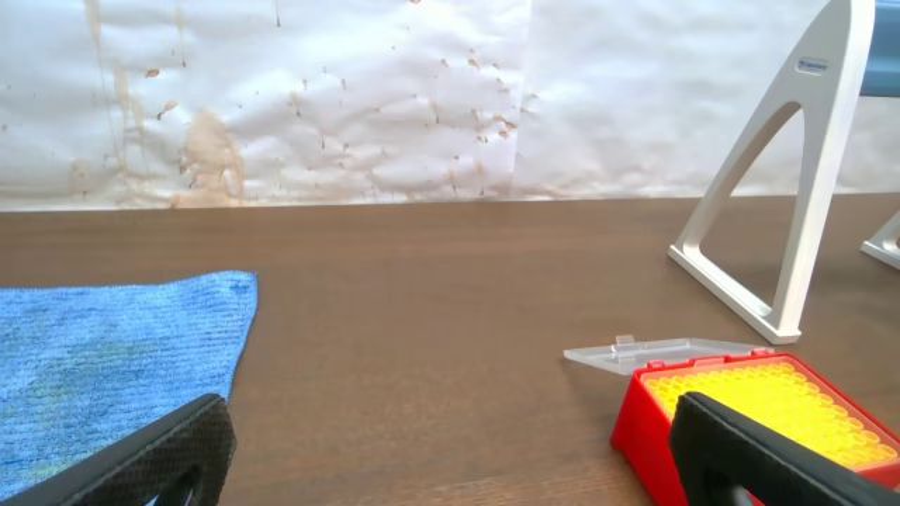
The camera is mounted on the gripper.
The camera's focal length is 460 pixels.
Query: To get the white leg @ column 817, row 83 out of the picture by the longest sideways route, do I slide it left or right?
Result: left
Query: If I rotate the picture 90 degrees clockwise, is the gripper above or below the white leg @ column 817, row 83?
Result: above
Query: Which of the image's two halves, right or left, should you print if you want the part of the cloth @ column 117, row 352 out of the print?
Result: right
Query: If a spotlight crossed the photo starting at the right edge, would it light the cloth @ column 117, row 352 before or after lighting the centre?
Result: after
